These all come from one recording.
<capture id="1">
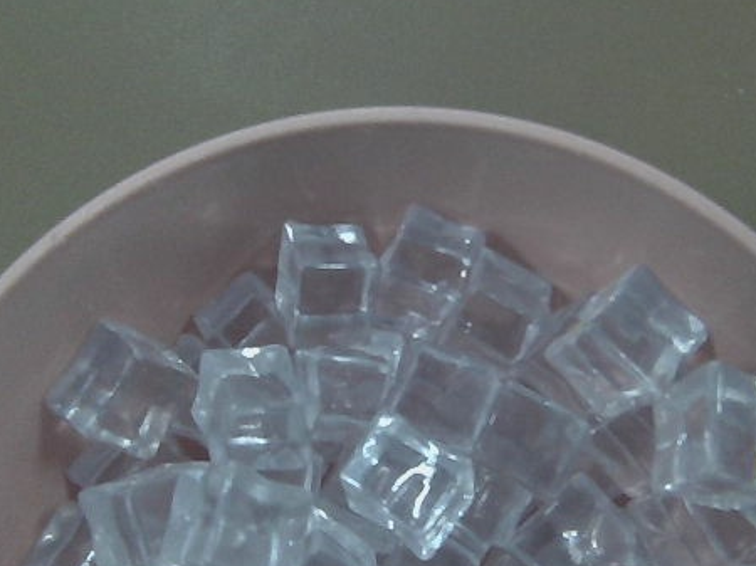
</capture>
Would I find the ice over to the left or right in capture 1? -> Left.
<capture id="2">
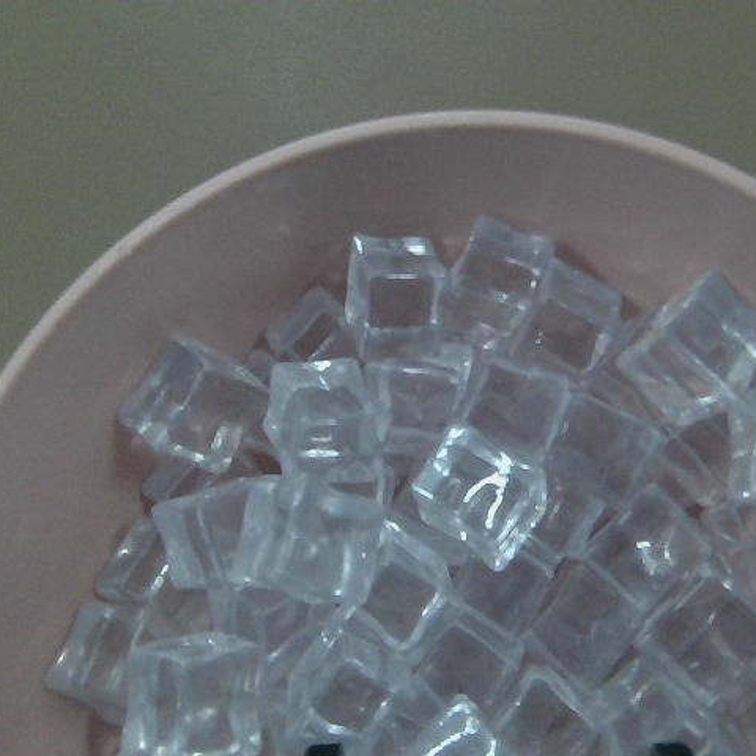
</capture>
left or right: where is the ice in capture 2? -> Left.
